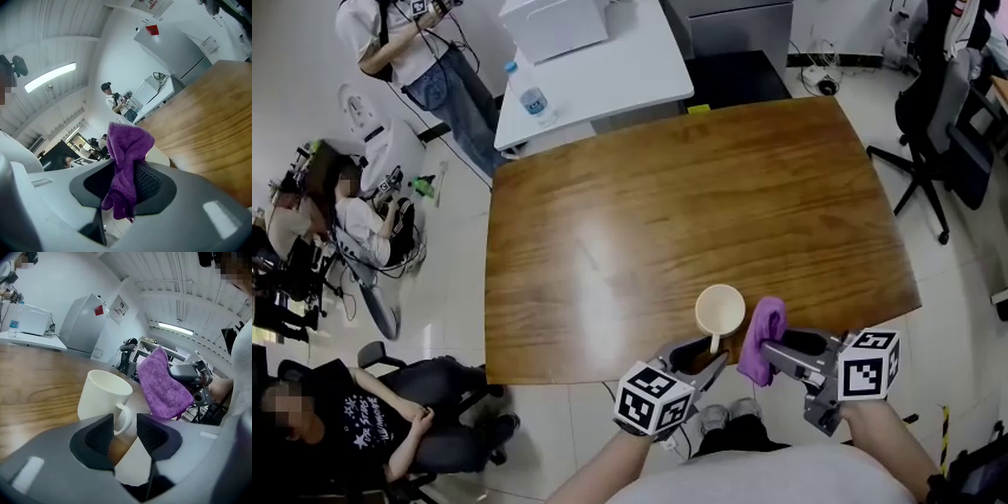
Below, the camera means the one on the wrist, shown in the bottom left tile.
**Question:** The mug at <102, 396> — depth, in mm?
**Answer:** 96 mm.

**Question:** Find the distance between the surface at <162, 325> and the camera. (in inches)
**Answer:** 88.7 in.

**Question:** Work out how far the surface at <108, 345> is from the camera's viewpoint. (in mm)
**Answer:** 1938 mm.

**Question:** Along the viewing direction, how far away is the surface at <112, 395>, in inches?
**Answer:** 3.8 in.

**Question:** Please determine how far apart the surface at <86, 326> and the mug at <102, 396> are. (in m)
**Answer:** 1.308 m.

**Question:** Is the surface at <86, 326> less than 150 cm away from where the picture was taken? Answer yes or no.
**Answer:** Yes.

